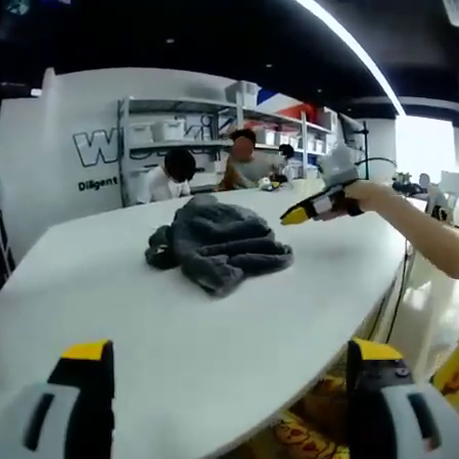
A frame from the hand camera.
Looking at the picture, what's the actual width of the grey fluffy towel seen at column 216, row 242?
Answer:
around 20.7 centimetres
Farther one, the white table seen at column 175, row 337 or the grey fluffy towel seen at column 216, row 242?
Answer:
the grey fluffy towel
